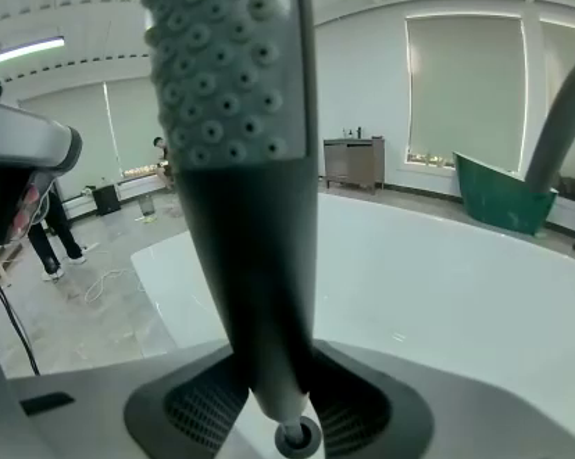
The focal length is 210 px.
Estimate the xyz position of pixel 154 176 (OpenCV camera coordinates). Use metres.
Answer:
(-2.835, -1.151, 3.961)

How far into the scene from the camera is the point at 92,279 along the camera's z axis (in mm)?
1315

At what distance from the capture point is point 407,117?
2.569 meters

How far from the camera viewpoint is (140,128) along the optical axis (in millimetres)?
3594

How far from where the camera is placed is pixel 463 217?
2.056m

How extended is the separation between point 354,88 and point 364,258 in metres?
3.205

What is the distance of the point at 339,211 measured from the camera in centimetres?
82.8

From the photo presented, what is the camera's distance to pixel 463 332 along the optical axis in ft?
1.754

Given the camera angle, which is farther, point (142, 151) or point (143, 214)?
point (142, 151)

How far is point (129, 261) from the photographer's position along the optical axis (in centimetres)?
156.1

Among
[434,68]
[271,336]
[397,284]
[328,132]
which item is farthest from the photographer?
[328,132]

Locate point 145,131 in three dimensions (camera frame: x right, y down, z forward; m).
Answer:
(-2.994, -2.117, 3.677)

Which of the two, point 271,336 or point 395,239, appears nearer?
point 271,336

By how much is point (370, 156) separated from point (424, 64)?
5.104 ft

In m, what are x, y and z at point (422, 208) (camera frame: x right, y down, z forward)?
(1.656, -0.260, 2.326)

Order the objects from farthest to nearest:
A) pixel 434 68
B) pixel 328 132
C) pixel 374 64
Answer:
pixel 328 132 → pixel 374 64 → pixel 434 68

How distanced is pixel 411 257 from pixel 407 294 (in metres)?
0.134

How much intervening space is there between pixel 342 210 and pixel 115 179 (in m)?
4.729

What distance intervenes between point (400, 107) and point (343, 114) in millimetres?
907

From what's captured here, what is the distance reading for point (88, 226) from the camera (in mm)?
2489

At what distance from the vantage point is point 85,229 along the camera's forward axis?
94.99 inches

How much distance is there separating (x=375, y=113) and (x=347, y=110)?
460mm

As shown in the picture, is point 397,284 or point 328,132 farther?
point 328,132
